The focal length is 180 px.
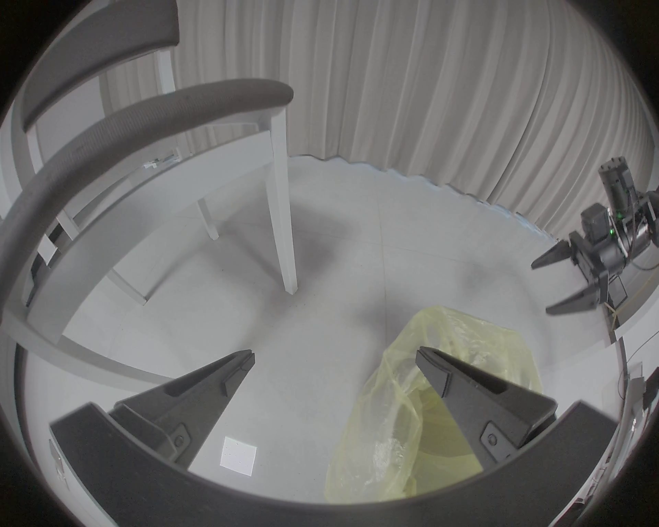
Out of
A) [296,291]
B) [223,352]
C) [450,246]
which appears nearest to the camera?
[223,352]

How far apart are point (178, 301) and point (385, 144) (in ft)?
4.12

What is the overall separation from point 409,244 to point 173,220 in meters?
1.11

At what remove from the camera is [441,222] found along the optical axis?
0.83 meters

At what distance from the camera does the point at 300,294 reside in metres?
0.53

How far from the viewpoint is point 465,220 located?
88.0 centimetres

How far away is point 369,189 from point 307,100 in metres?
0.66

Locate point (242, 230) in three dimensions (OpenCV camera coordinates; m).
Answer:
(-0.351, -0.134, 0.679)

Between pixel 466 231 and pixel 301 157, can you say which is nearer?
pixel 466 231

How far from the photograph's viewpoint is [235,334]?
0.44 metres

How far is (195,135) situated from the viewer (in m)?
0.97

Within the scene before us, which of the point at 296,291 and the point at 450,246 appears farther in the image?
the point at 450,246

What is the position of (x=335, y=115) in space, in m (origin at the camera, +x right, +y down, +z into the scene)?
(0.038, -0.874, 0.874)

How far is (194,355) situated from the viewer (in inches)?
15.09

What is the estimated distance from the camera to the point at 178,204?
0.420ft

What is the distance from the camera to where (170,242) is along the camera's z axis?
2.013 ft

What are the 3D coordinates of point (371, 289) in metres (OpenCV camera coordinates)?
(0.135, 0.083, 0.560)

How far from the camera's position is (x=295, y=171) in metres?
1.03

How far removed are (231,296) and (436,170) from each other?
1.32 m

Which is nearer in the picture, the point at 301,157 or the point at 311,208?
the point at 311,208

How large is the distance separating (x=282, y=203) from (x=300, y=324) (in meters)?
0.33

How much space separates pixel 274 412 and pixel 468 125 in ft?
5.04

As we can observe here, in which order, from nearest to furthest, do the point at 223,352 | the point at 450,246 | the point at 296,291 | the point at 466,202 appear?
the point at 223,352
the point at 296,291
the point at 450,246
the point at 466,202
